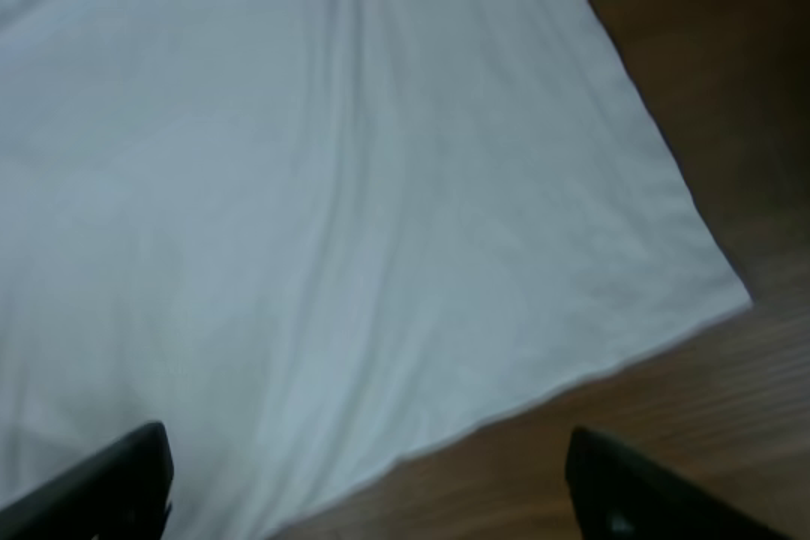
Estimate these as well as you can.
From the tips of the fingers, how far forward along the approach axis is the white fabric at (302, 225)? 0.237 meters.
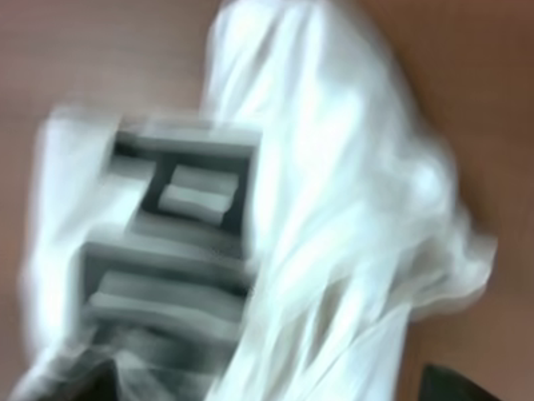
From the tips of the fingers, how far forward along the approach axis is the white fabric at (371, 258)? 0.082 meters.
